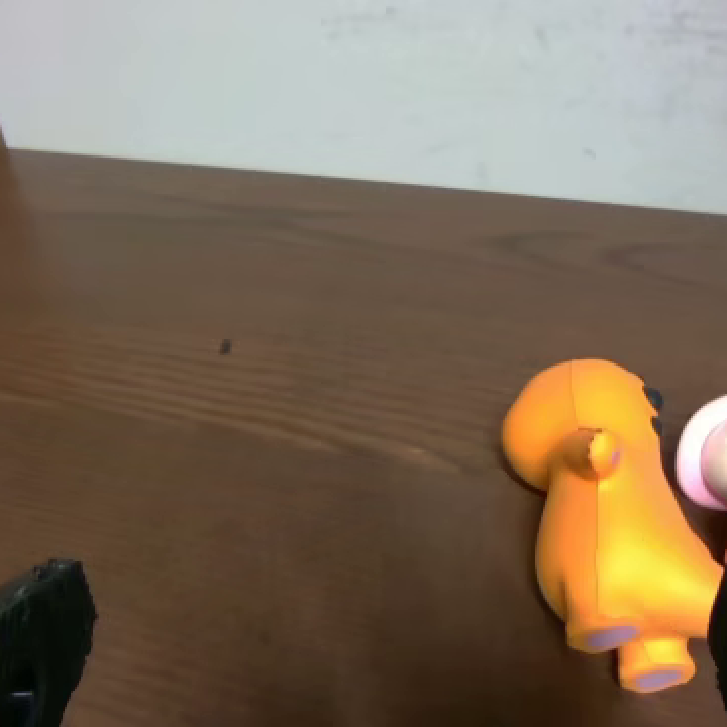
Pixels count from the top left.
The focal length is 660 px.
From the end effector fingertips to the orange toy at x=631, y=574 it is 157 mm.
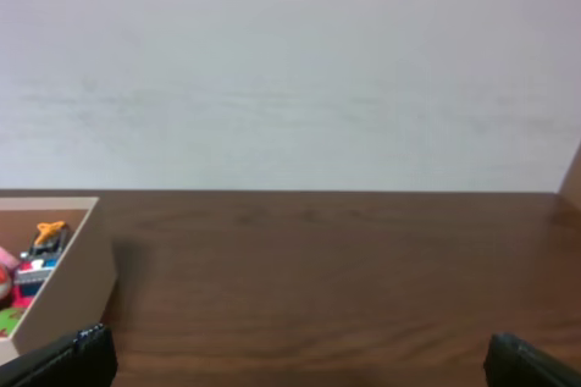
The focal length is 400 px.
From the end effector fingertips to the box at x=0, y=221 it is 422 mm.
